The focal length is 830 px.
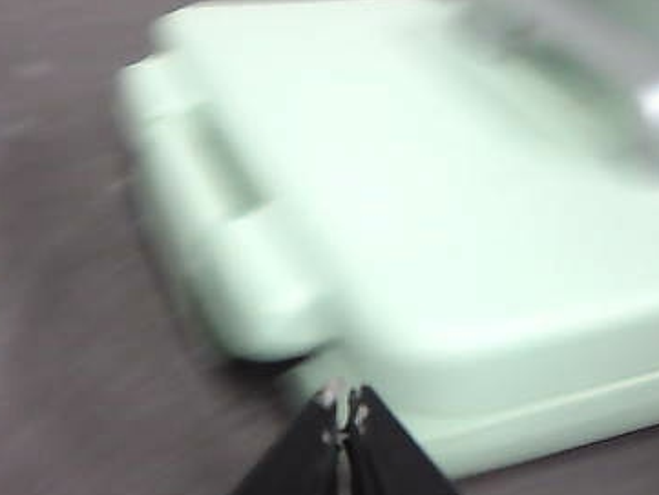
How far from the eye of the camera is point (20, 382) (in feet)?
1.037

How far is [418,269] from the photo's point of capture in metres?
0.253

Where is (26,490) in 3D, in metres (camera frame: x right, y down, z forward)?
(-0.100, 0.080, 0.280)

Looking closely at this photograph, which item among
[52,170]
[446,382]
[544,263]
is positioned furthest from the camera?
[52,170]

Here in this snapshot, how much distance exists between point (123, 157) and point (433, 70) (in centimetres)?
17.8

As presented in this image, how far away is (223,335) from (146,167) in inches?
3.81

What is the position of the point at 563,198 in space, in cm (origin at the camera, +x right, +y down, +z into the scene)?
(8.3, -1.7, 29.2)

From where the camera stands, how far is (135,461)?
29.4 centimetres

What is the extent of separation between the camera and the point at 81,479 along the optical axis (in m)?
0.286

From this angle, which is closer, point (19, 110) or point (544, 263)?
point (544, 263)

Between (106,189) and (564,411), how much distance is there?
259 millimetres

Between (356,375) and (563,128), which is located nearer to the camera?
(356,375)

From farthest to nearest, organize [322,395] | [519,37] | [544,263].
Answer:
1. [519,37]
2. [544,263]
3. [322,395]

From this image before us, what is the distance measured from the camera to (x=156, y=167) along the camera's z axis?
0.319 meters

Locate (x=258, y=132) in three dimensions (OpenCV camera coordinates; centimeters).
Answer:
(-2.7, -4.3, 31.1)

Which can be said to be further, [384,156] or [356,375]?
[384,156]

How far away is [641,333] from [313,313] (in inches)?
3.95

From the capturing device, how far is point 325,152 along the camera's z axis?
30.4cm

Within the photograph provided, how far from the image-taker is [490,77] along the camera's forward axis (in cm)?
36.8

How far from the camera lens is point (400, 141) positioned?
1.032ft

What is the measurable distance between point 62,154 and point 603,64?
11.04 inches

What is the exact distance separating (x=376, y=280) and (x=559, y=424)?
0.076 m

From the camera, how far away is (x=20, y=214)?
39.8 cm
